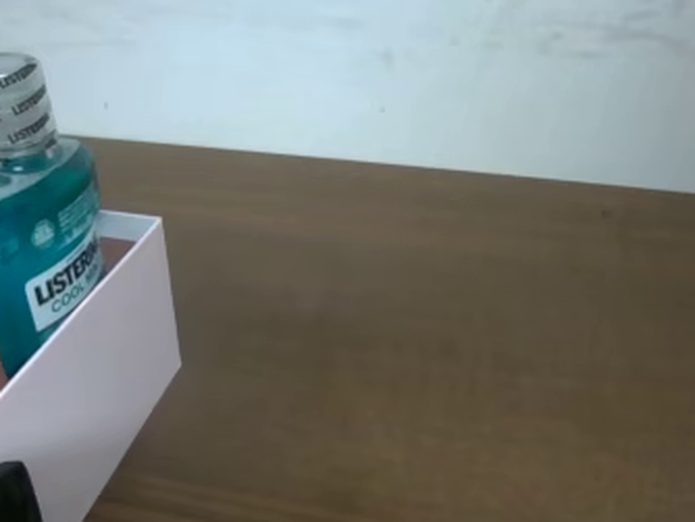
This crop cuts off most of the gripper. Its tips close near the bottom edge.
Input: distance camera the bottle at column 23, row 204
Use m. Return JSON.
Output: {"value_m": 0.258}
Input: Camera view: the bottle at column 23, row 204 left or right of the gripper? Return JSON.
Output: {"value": "left"}
